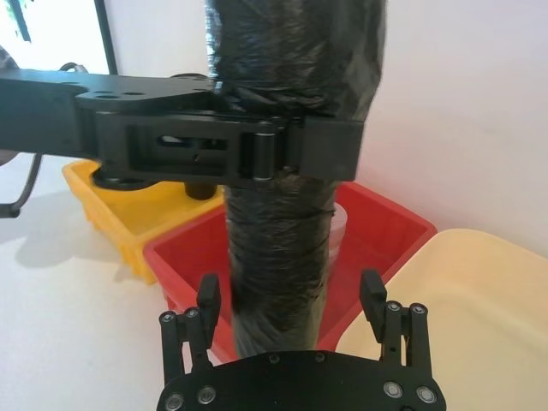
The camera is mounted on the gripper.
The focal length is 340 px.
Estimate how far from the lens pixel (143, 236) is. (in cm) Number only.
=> 30.4
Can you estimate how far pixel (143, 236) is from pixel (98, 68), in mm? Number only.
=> 673
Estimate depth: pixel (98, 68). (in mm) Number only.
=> 791
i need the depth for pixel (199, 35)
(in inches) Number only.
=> 21.5
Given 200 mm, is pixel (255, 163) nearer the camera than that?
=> yes
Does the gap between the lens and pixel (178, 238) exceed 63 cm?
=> no
